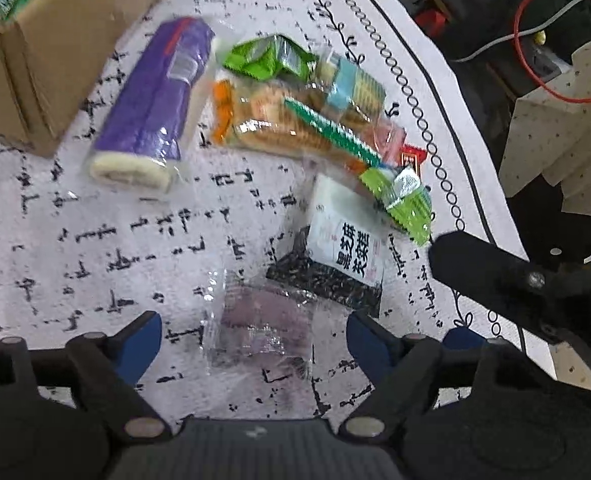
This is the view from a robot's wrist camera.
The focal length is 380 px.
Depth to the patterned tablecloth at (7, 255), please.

roughly 0.140 m

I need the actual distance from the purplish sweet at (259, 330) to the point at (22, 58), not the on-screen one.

roughly 0.148 m

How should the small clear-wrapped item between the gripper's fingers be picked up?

It should be grasped gently from both sides so that the thin wrapper does not tear and the contents are not crushed.

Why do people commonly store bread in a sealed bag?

A sealed bag slows the loss of moisture, which helps to keep the bread from drying out.

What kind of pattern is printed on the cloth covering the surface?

The cloth is white with dark markings that resemble handwritten script.

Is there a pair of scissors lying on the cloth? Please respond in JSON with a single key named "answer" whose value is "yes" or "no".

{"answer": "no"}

